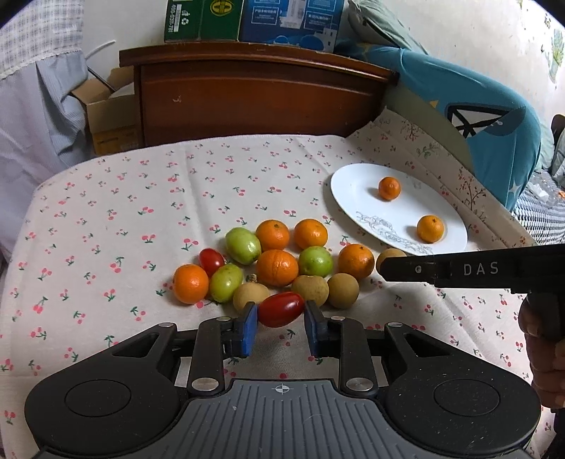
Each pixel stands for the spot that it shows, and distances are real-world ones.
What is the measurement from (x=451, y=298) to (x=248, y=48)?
0.424m

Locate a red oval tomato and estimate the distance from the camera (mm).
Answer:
(281, 308), 144 mm

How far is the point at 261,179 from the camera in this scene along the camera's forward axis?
327mm

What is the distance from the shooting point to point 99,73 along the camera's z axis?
522mm

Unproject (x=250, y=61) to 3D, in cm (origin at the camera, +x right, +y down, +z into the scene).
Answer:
(-5.1, -28.5, 34.1)

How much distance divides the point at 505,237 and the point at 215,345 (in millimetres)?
391

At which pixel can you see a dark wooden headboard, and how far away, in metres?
(254, 95), 0.387 metres

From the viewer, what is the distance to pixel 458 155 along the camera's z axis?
31.7 centimetres

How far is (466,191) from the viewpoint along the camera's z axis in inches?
12.36

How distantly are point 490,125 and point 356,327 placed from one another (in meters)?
0.359

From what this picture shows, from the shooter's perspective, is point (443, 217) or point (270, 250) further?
point (443, 217)

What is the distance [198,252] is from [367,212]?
7.94 inches

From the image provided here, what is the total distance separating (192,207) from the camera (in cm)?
26.8

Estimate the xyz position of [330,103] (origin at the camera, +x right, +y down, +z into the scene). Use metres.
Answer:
(0.087, -0.257, 0.430)

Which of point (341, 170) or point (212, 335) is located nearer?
point (212, 335)

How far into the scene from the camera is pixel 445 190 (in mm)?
353

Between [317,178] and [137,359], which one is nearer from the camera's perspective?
[137,359]

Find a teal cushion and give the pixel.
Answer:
[494, 117]

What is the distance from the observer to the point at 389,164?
0.425m

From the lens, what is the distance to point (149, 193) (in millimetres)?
275
